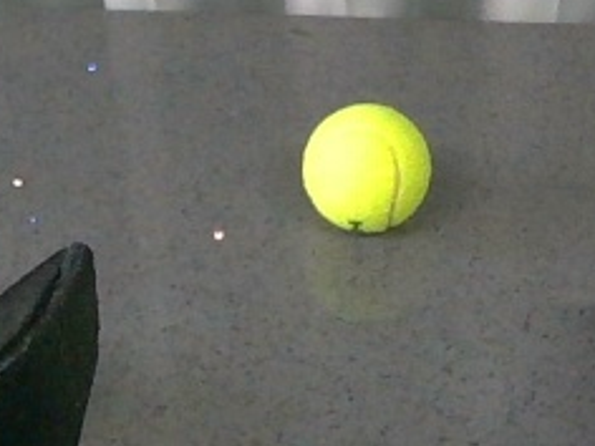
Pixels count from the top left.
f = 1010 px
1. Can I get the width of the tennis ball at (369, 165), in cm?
Around 6.5 cm across.
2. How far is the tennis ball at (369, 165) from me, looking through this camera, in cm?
It's about 50.3 cm away.
